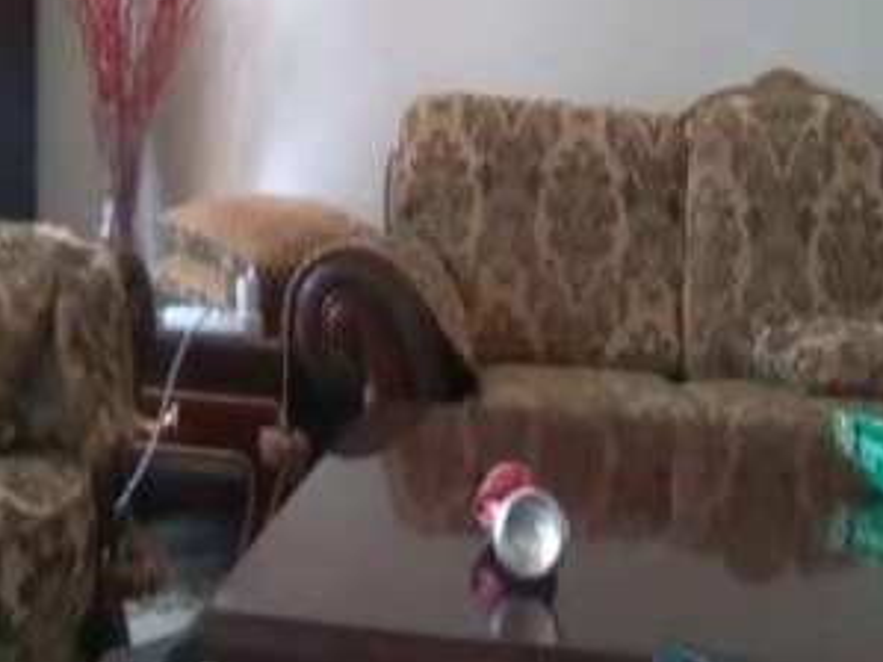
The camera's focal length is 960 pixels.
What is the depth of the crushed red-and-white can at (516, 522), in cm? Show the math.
Real size ≈ 5.5 cm
Edge pixels: (490, 536), (556, 503)
Size in pixels = √((556 - 490)² + (536 - 503)²) = 74 px
Distance = focal length · real size / size in pixels = 960 · 5.5 / 74 = 71.4 cm
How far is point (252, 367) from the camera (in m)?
2.00
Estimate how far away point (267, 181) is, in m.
2.83
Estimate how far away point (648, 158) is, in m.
2.41
